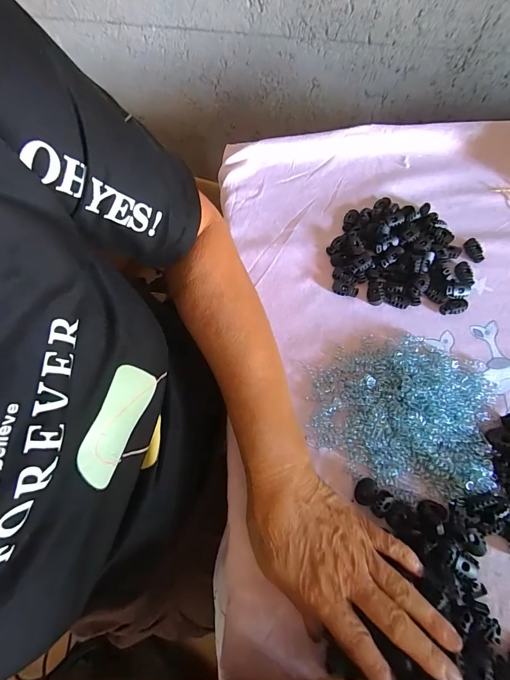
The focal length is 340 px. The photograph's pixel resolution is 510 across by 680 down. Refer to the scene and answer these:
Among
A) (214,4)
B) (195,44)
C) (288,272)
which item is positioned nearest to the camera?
(288,272)

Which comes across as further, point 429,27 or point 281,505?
point 429,27

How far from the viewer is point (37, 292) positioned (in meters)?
0.171

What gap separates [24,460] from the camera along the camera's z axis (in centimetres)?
16.8

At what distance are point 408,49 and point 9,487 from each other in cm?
87.2

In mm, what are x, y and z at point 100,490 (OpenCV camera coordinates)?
(-98, 95, 217)

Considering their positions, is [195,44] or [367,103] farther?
[367,103]

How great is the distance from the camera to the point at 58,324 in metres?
0.184

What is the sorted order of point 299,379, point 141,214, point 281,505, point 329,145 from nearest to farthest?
point 141,214
point 281,505
point 299,379
point 329,145

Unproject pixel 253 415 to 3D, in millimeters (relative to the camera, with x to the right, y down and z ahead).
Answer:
(-1, 59, 269)

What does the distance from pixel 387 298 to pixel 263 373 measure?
184mm

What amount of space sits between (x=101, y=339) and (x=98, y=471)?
0.270 ft

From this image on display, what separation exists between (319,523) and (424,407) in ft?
0.473

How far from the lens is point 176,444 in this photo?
1.027ft

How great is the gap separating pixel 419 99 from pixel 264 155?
50.4 centimetres

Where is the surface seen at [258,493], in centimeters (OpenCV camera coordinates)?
(0.2, 11.6, 25.9)

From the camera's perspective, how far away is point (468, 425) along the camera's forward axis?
1.028 ft

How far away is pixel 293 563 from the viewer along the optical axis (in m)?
0.246

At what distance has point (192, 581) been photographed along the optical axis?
14.38 inches

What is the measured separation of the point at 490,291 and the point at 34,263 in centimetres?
42.8

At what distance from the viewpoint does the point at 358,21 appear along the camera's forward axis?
0.609 metres

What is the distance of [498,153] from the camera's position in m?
0.462

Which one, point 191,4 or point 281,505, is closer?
point 281,505
